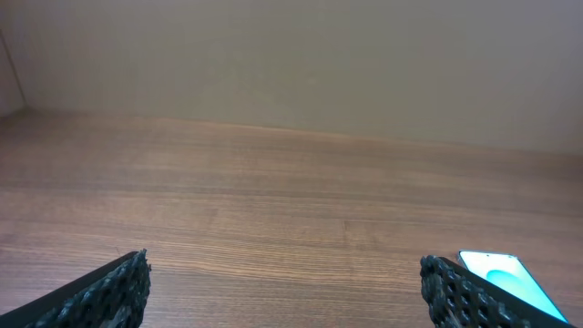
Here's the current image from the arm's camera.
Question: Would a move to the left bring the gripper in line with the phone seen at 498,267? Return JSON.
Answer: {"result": false}

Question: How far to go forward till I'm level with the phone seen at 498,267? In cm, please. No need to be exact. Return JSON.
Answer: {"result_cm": 17}

